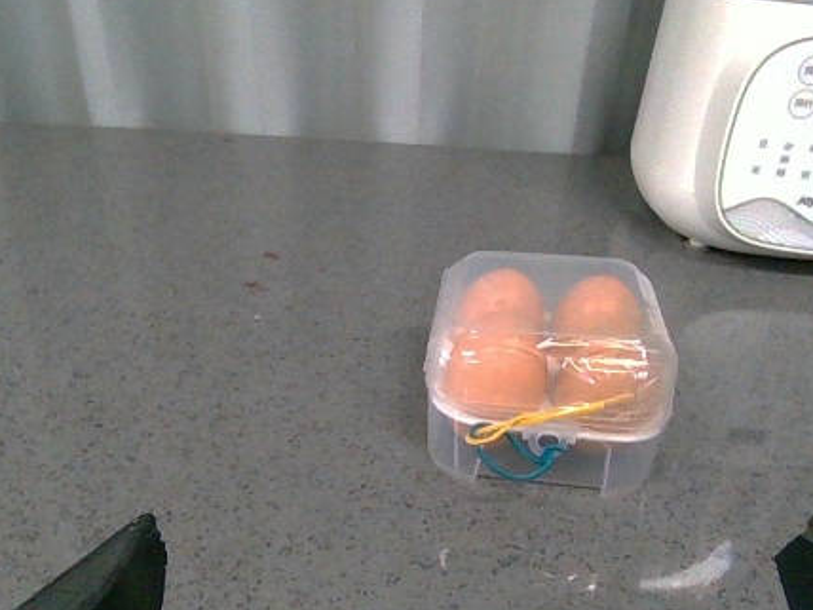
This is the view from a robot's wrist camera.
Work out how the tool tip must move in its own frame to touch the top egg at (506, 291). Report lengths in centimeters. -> Right by 3.7 centimetres, then down by 6.4 centimetres, then forward by 23.5 centimetres
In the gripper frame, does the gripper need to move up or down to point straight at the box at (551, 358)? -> Down
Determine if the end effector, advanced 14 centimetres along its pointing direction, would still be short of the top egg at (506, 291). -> Yes
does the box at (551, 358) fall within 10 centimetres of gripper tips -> No
